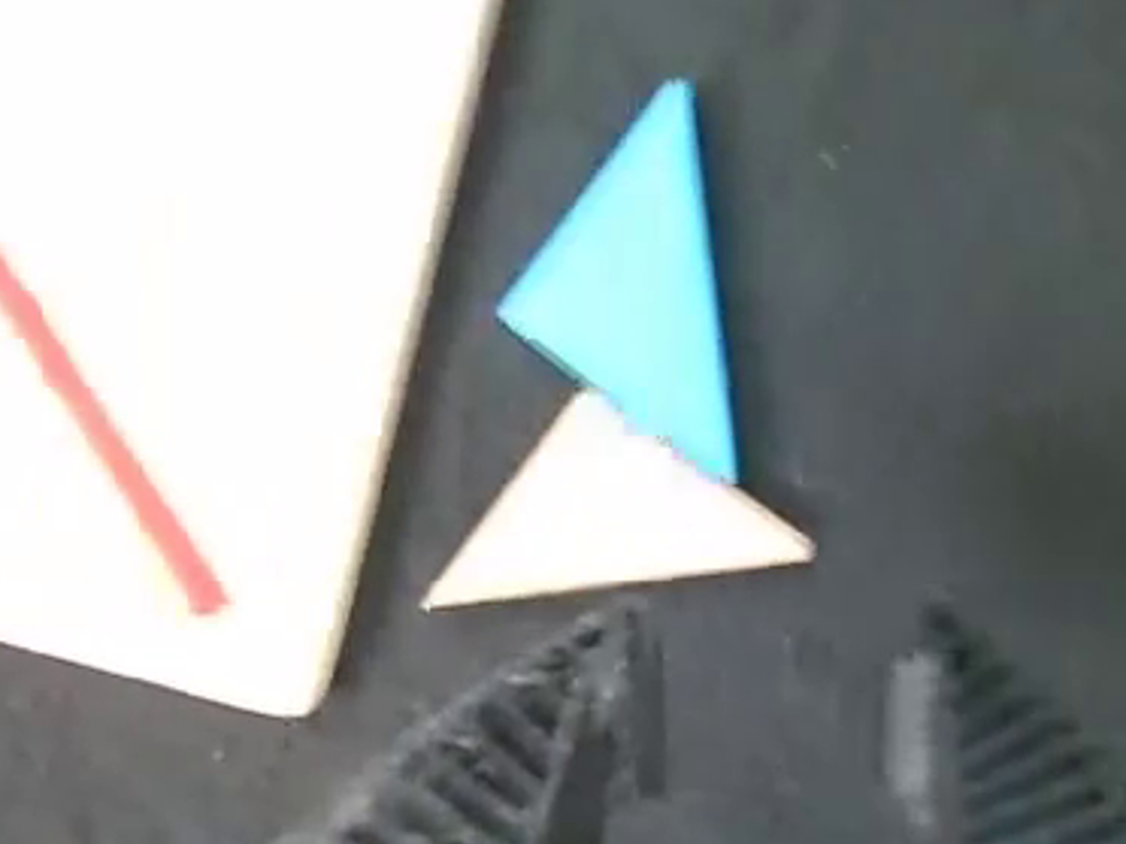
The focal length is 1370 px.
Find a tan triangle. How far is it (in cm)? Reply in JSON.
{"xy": [618, 521], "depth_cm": 17.0}
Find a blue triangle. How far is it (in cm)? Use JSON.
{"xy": [631, 288], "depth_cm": 16.4}
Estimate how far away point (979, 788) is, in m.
0.104
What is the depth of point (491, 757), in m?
0.106
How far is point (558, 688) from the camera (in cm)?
11.6
